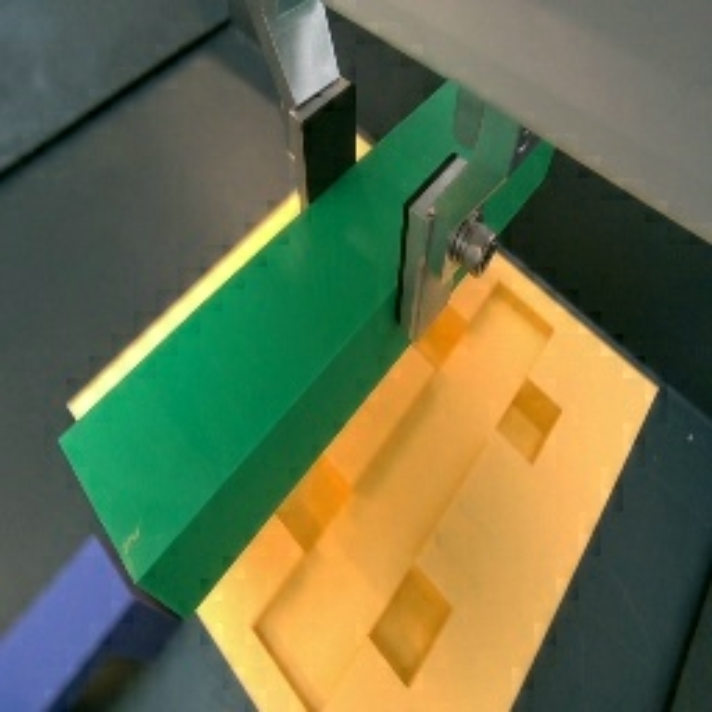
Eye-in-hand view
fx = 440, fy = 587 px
Query: From this vantage point, how far off is the surface at [321, 198]? Use a full sentence.
Result: In this image, the depth of the surface at [321, 198] is roughly 140 mm.
Query: From this vantage point, how far off is the surface at [212, 229]? Use a full sentence.
Result: In this image, the depth of the surface at [212, 229] is roughly 350 mm.
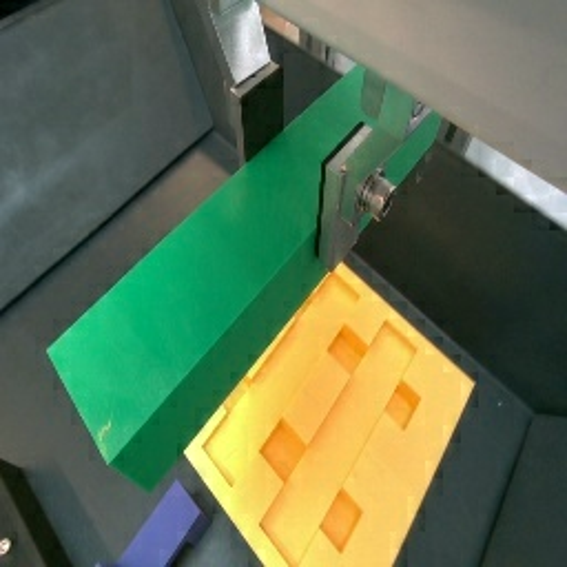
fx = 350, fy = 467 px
Query: From this vantage point, how far off is the surface at [218, 255]? Use a full sentence.
Result: In this image, the depth of the surface at [218, 255] is roughly 121 mm.
Query: From this vantage point, how far off is the surface at [364, 457]? Use a full sentence.
Result: In this image, the depth of the surface at [364, 457] is roughly 316 mm.
